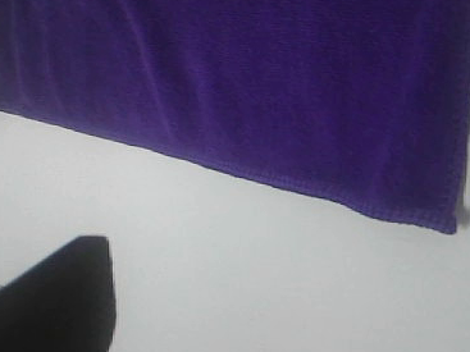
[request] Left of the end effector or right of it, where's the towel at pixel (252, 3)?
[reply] Hmm, left.
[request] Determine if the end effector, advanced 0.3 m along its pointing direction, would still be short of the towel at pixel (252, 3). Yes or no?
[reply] No
